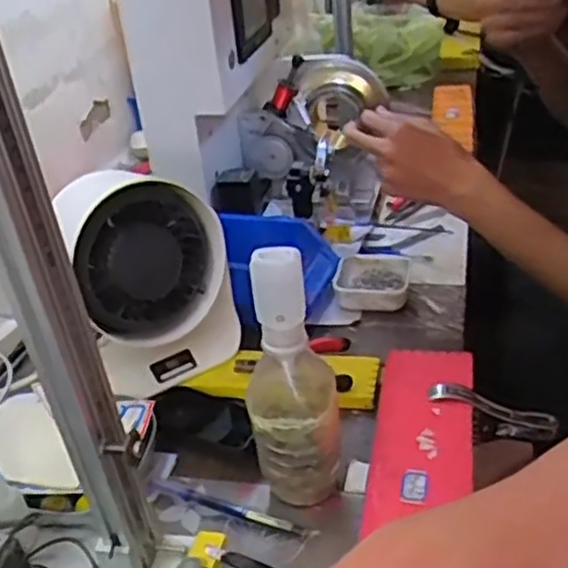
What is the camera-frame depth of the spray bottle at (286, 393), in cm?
53.8
